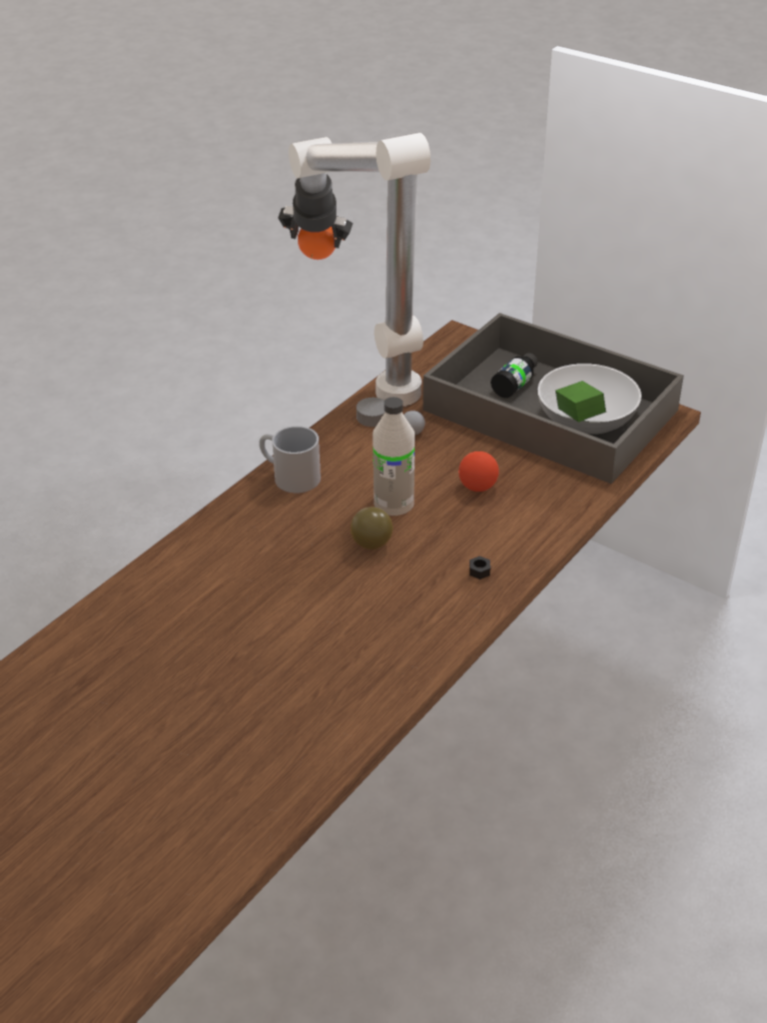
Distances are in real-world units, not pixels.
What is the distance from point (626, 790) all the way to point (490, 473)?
830 mm

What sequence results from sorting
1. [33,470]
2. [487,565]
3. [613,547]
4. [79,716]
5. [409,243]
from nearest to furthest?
[79,716]
[487,565]
[409,243]
[613,547]
[33,470]

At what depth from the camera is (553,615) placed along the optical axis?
9.718ft

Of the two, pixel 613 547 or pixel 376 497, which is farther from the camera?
pixel 613 547

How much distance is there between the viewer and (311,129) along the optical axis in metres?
5.065

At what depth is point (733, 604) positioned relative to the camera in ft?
9.790

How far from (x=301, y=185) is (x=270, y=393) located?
1271 mm

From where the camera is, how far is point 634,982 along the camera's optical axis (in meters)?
2.258

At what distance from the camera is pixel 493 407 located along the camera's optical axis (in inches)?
87.95

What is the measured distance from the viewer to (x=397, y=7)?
20.145 feet

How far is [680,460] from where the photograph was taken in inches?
112.76

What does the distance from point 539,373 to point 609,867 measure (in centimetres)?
94.0

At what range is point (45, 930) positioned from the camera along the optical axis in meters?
1.530

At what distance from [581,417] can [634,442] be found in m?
0.099

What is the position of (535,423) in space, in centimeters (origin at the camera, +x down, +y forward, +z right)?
(-15.0, 219.7, 25.8)

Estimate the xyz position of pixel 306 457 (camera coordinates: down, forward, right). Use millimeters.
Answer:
(-89, 2119, -127)

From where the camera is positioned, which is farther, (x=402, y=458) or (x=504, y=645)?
(x=504, y=645)

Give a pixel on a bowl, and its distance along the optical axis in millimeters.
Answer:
(602, 379), 2343 millimeters

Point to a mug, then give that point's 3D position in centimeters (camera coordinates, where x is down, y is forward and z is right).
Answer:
(294,458), at (-8.7, 211.4, -14.6)
